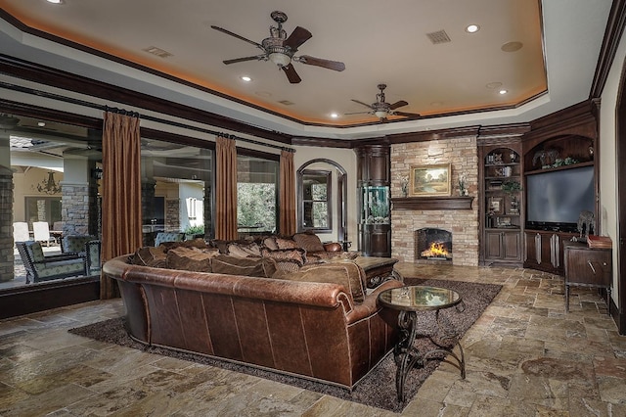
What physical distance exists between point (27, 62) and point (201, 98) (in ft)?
7.39

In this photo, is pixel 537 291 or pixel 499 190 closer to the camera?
pixel 537 291

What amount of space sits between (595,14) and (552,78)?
1914 millimetres

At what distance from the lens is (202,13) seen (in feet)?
13.0

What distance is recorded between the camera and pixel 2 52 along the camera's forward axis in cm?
432

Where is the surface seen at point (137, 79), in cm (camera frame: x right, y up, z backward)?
(-235, 172, -525)

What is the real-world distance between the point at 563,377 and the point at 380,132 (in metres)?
6.71

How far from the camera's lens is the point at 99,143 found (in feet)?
18.1

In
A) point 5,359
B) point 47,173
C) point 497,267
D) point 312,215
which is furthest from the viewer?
point 312,215

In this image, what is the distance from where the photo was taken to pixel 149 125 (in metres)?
6.07

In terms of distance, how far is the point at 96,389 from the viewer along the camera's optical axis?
276 cm

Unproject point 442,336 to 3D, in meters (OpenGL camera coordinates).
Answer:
(1.24, -1.23, -3.78)

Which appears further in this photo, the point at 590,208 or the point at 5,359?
the point at 590,208

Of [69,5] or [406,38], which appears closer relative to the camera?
[69,5]

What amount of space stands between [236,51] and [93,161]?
2652 mm

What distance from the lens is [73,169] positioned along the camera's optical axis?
569 centimetres

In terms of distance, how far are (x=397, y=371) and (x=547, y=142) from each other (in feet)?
23.4

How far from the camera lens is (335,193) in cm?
973

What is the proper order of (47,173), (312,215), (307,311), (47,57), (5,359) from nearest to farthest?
(307,311) < (5,359) < (47,57) < (47,173) < (312,215)

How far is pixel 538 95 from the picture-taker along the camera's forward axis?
660cm

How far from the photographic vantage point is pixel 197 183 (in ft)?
24.4

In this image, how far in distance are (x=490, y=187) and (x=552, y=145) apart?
1.41 meters

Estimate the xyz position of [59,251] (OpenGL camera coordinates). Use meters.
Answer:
(-3.57, -0.60, -5.54)
